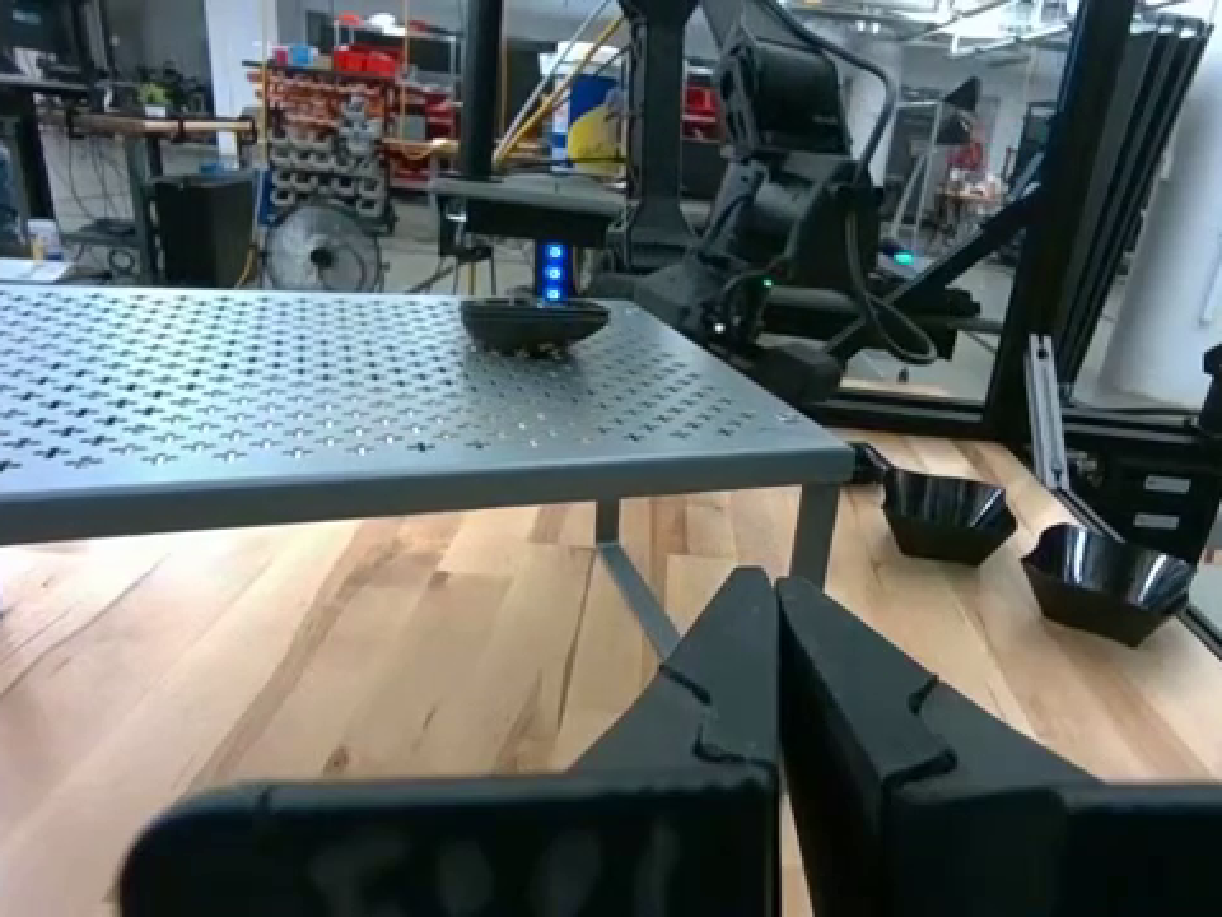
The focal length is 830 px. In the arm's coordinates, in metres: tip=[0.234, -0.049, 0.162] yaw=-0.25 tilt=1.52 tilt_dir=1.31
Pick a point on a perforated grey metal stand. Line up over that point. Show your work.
Perforated grey metal stand: at (108, 411)
Where the gripper would land: below the image
Error right in the image ≈ -0.180 m
Error up in the image ≈ 0.130 m
Image right, in the arm's axes = (cos(yaw), sin(yaw)) = (cos(-0.25), sin(-0.25)) = (0.969, -0.247)
Image up, in the arm's axes = (-sin(yaw), cos(yaw)) = (0.247, 0.969)
Move = error right · image right + error up · image up = -0.180 · (0.969, -0.247) + 0.130 · (0.247, 0.969) = (-0.142, 0.170) m
Goal = tip + move = (0.234, -0.049) + (-0.142, 0.170) = (0.092, 0.121) m
Distance to move = √((-0.142)² + 0.170²) = 0.222 m
Lined up to begin with (within 0.02 m)? 0.222 ≥ 0.02, so no
